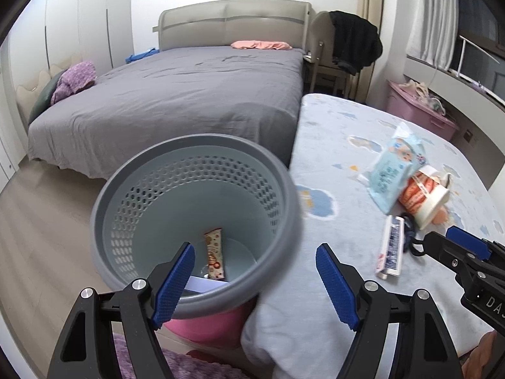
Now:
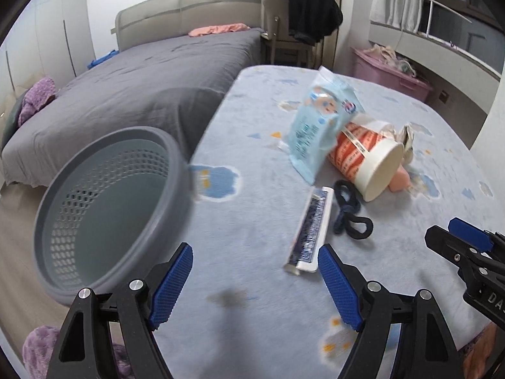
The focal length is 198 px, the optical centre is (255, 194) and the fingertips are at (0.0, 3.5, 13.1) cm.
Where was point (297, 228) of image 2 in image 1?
[382, 245]
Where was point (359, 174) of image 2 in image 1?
[421, 209]
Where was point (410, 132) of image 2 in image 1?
[451, 179]
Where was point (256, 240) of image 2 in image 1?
[356, 253]
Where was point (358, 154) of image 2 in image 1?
[422, 195]
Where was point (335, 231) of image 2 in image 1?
[403, 249]
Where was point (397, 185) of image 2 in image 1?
[438, 219]
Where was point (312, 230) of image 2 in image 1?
[394, 247]
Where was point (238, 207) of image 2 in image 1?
[339, 226]
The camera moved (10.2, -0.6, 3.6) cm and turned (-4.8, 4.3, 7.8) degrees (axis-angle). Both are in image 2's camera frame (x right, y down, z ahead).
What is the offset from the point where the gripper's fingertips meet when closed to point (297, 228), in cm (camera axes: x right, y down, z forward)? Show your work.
In image 1: (382, 245)
Lens distortion: too large to triangulate
Depth ≈ 17.5 cm
Right of the camera = (x - centre x) * depth / focal length = (297 - 255) * 17.5 / 198 = 3.7 cm
Down from the camera = (y - centre y) * depth / focal length = (228 - 194) * 17.5 / 198 = 3.0 cm
Offset = (right, down, depth) - fingertips = (3.7, 3.0, 17.5) - (0.0, 3.5, 13.1) = (3.7, -0.5, 4.4) cm
Would the fingertips close on that exact spot? no
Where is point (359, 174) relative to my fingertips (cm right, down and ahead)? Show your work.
In image 1: (421, 209)
Lens distortion: too large to triangulate
Depth ≈ 16.9 cm
Right of the camera ≈ 9.9 cm
Down from the camera ≈ -1.9 cm
Offset = (right, down, depth) - fingertips = (9.9, -1.9, 16.9) - (0.0, 3.5, 13.1) = (9.9, -5.4, 3.8) cm
Would the fingertips close on that exact spot? no
